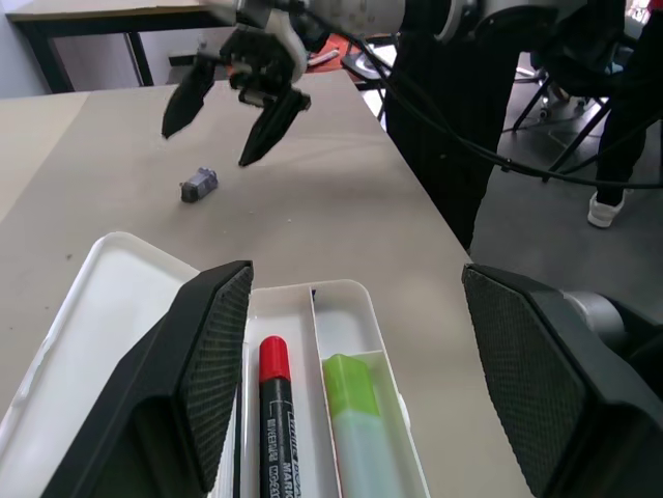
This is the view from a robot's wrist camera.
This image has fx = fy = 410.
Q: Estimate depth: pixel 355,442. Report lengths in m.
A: about 0.198 meters
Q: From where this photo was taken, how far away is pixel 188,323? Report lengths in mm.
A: about 69 millimeters
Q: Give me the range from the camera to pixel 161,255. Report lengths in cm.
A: about 22.1 centimeters
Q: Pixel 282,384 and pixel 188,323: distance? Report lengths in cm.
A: about 16.1 centimeters
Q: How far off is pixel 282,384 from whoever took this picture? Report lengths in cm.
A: about 21.9 centimeters
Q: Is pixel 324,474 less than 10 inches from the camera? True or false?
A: true
